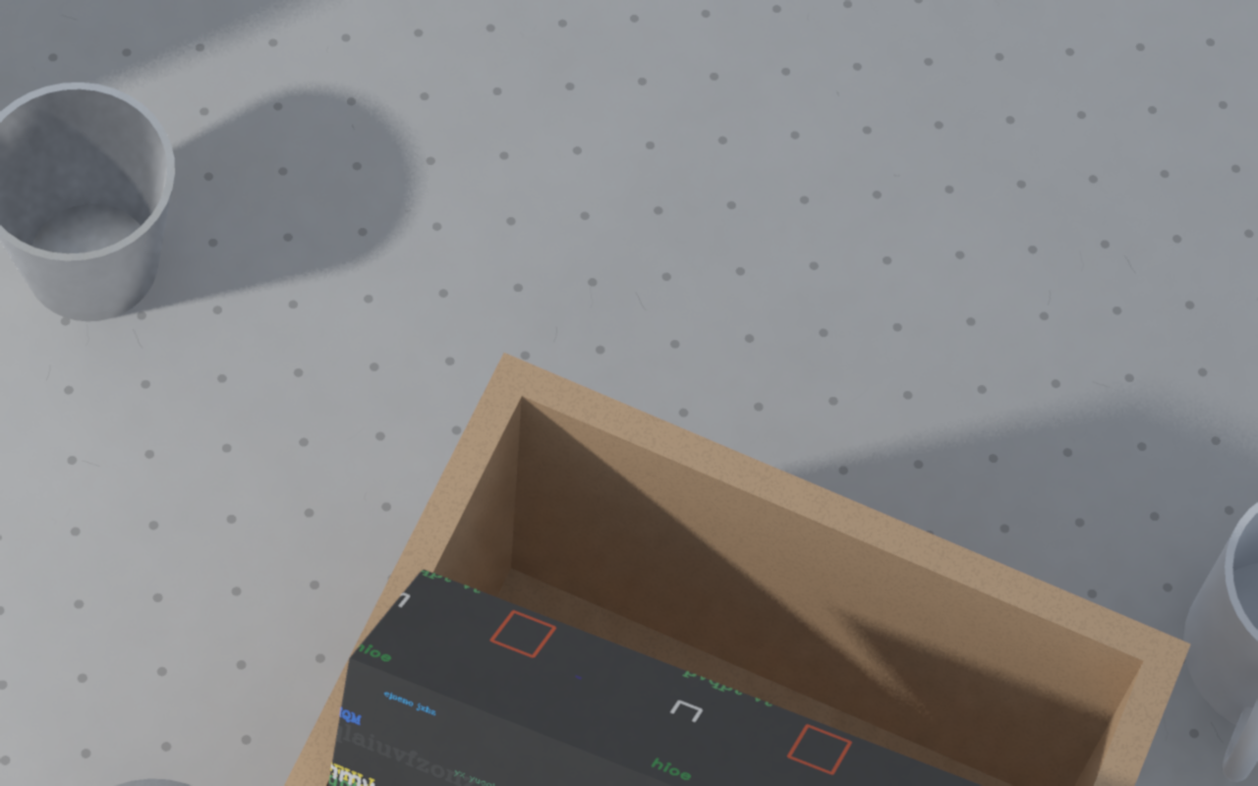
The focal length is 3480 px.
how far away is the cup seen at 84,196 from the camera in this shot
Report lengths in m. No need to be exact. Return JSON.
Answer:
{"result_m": 1.4}
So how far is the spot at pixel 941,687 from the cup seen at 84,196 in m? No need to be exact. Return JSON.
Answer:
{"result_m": 0.4}
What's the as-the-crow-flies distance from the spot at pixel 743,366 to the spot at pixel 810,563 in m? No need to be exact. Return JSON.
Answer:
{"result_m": 0.2}
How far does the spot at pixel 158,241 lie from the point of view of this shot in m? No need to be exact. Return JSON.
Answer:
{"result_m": 1.4}
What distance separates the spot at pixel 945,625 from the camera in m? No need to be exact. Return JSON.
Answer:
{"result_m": 1.2}
